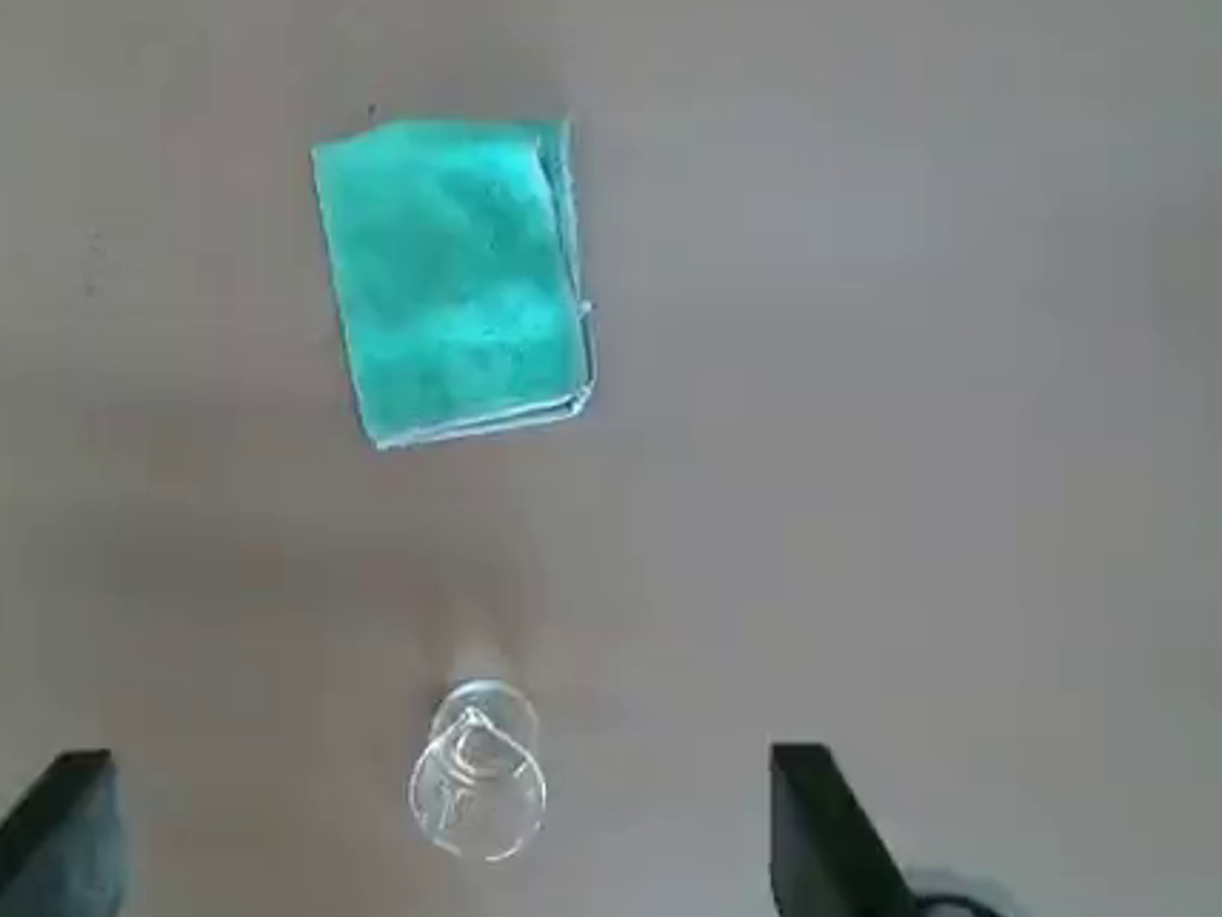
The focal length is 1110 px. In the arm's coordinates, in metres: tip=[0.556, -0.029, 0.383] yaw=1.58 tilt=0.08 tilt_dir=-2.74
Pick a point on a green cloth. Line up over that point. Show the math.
Green cloth: pixel (449, 281)
Going straight down, the gripper lands at: (524, 440)
Error right in the picture: about -0.034 m
Error up in the picture: about 0.077 m
Picture right, in the arm's axes = (cos(yaw), sin(yaw)) = (cos(1.58), sin(1.58)) = (-0.009, 1.000)
Picture up, in the arm's axes = (-sin(yaw), cos(yaw)) = (-1.000, -0.009)
Move = error right * picture right + error up * picture up = -0.034 * (-0.009, 1.000) + 0.077 * (-1.000, -0.009) = (-0.077, -0.035) m
Target = tip + move = (0.556, -0.029) + (-0.077, -0.035) = (0.479, -0.064) m
Length of the move = sqrt((-0.077)^2 + (-0.035)^2) = 0.085 m
Already lined up (within 0.02 m)? 0.085 >= 0.02, so no
